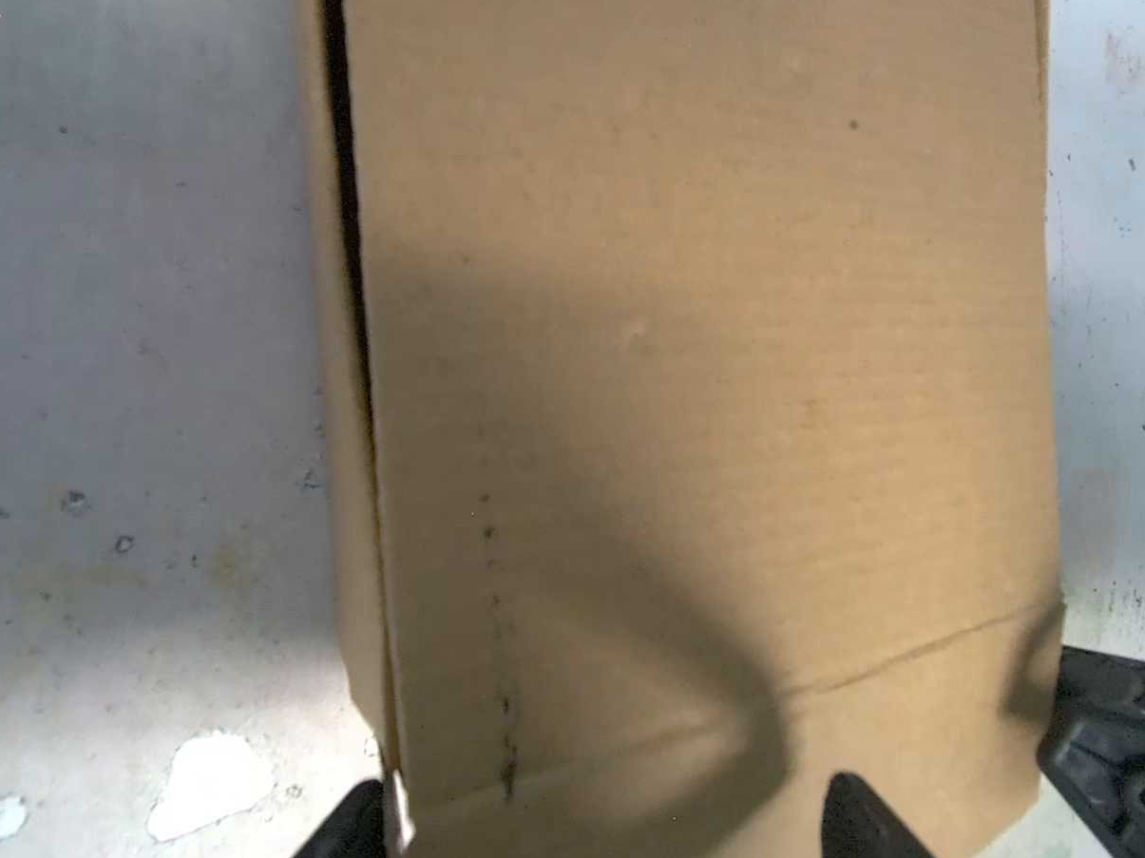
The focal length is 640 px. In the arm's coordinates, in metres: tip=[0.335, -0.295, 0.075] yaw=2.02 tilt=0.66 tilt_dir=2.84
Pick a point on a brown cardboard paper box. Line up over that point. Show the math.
Brown cardboard paper box: pixel (671, 84)
Spot straight below the gripper: (599, 807)
Gap right in the image ≈ 0.009 m
Gap up in the image ≈ 0.099 m
Image right, in the arm's axes = (cos(yaw), sin(yaw)) = (cos(2.02), sin(2.02)) = (-0.434, 0.901)
Image up, in the arm's axes = (-sin(yaw), cos(yaw)) = (-0.901, -0.434)
Move = gap right * image right + gap up * image up = 0.009 * (-0.434, 0.901) + 0.099 * (-0.901, -0.434) = (-0.093, -0.035) m
Target = tip + move = (0.335, -0.295) + (-0.093, -0.035) = (0.242, -0.330) m
Distance to move = sqrt((-0.093)^2 + (-0.035)^2) = 0.099 m
Lined up before moving (within 0.02 m)? 0.099 >= 0.02, so no
